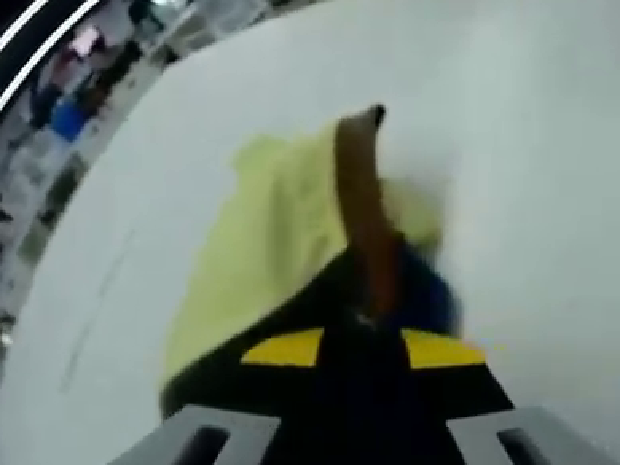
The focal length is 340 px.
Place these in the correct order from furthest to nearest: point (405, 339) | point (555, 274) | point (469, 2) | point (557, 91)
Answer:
point (469, 2) > point (557, 91) > point (555, 274) > point (405, 339)

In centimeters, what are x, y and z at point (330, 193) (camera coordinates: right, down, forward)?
(0.9, -1.7, 14.9)

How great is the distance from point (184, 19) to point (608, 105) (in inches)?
113.41

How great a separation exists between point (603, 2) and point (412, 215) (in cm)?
28.0

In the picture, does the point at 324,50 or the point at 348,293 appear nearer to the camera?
the point at 348,293

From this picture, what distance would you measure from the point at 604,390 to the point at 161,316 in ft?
1.011

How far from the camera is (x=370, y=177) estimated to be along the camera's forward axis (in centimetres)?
14.9

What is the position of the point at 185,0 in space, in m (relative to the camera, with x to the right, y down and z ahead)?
(-1.658, -2.731, 3.244)

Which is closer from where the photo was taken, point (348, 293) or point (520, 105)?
point (348, 293)

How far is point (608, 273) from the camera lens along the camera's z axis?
0.108 metres

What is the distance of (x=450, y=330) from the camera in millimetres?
144

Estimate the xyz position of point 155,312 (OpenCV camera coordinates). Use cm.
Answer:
(-14.2, 7.6, 28.1)

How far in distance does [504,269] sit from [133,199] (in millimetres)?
475

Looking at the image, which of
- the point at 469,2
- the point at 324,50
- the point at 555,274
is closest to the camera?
the point at 555,274

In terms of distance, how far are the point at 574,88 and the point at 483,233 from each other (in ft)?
0.404

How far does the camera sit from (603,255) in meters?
0.112

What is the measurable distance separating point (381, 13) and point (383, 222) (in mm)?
327

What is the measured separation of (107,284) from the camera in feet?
1.213

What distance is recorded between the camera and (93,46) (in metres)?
3.412

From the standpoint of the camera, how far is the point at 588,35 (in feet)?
0.526

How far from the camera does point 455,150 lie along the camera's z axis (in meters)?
0.190

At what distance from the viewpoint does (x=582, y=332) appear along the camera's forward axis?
0.347 feet

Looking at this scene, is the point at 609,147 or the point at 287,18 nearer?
the point at 609,147
